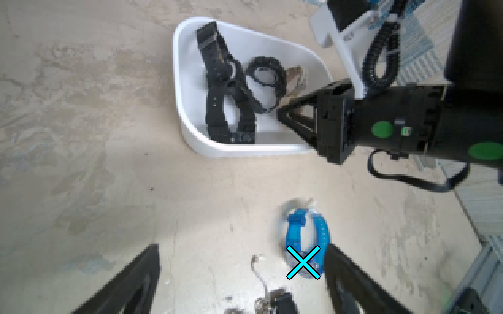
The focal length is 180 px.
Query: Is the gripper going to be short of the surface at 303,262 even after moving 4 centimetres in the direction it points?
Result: Yes.
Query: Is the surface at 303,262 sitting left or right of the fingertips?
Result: Right.
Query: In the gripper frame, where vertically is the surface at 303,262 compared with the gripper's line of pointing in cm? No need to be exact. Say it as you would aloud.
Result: Down: eleven centimetres.
